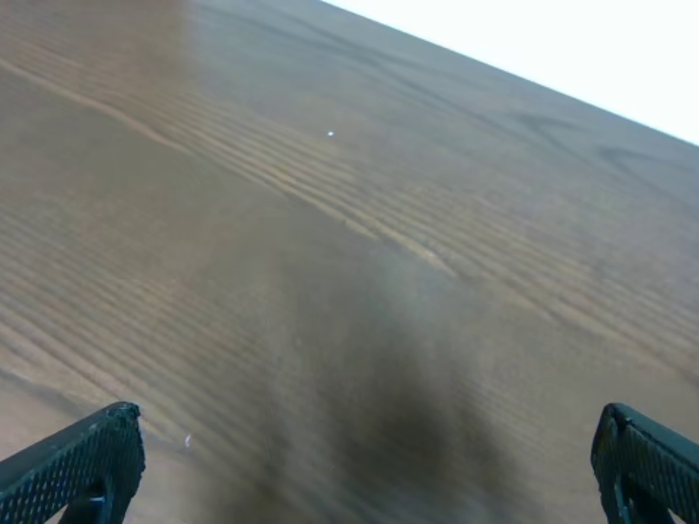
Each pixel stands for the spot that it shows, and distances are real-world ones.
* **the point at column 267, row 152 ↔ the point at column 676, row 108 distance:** 45.9 centimetres
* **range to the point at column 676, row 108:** 51.4 centimetres
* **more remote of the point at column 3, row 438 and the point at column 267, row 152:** The point at column 267, row 152
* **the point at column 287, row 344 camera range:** 27.3 centimetres
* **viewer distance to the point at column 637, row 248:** 38.2 centimetres
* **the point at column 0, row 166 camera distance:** 32.6 centimetres
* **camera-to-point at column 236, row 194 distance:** 34.6 centimetres
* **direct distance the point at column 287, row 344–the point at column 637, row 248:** 30.0 centimetres
